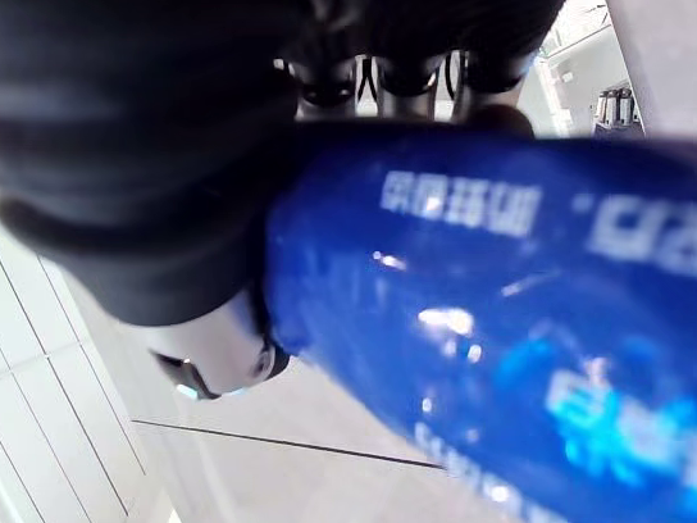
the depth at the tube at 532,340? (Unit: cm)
5.2
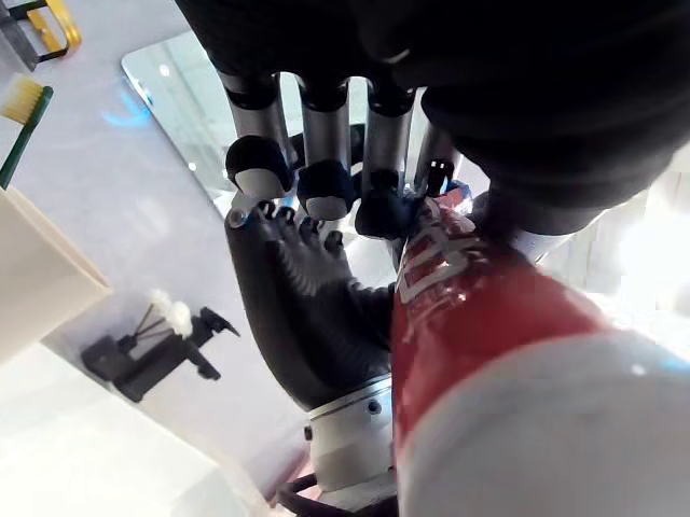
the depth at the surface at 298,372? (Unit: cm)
16.5
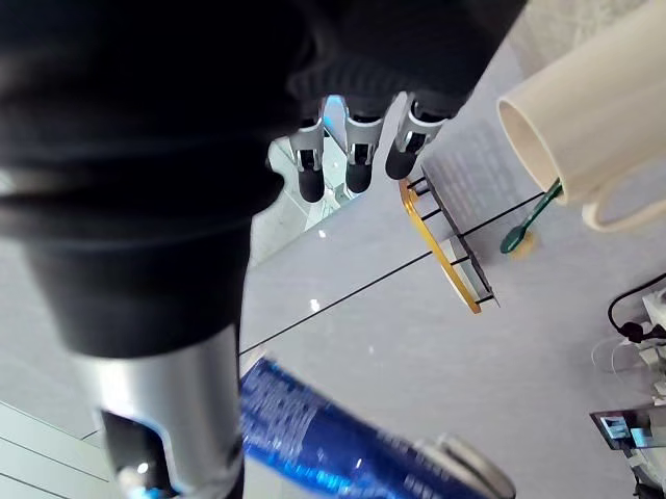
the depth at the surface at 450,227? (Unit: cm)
60.8
